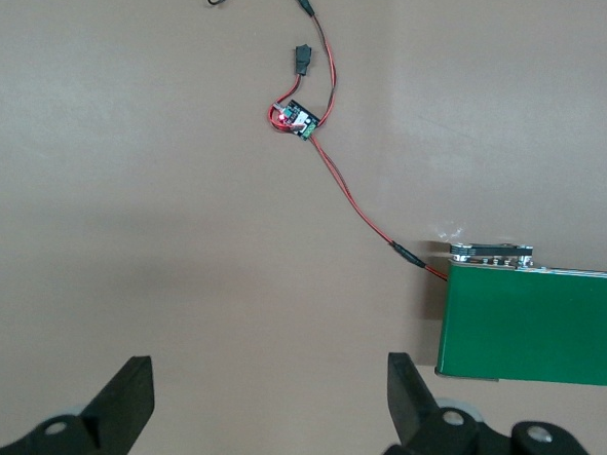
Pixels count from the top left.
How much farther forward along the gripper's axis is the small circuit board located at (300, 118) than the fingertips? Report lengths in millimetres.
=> 394mm
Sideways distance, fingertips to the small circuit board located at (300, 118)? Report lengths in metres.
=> right by 0.013m
